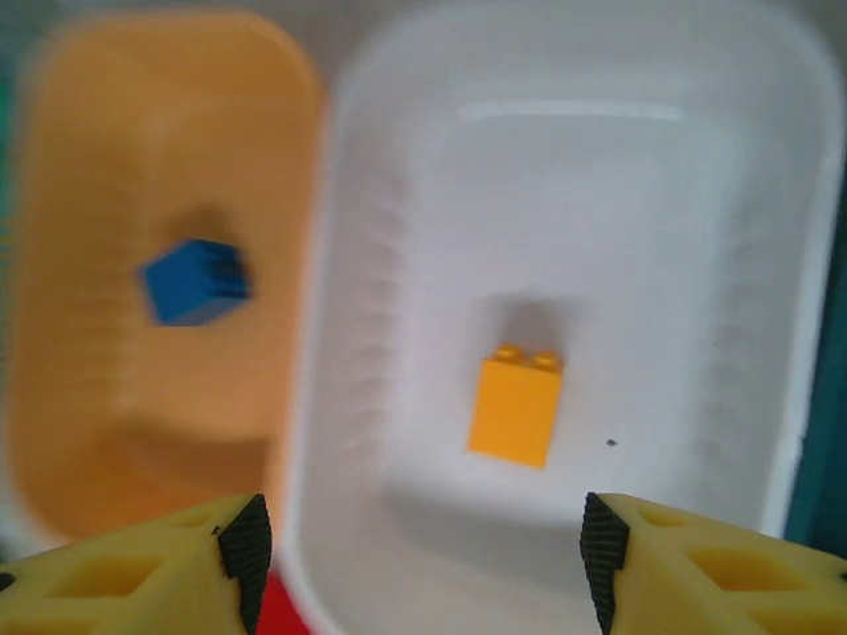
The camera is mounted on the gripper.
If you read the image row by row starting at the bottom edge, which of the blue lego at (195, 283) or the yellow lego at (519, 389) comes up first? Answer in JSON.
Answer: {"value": "the yellow lego"}
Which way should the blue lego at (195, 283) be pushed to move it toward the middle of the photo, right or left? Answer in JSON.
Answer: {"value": "right"}
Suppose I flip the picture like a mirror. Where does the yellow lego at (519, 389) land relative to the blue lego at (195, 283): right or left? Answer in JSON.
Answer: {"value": "left"}
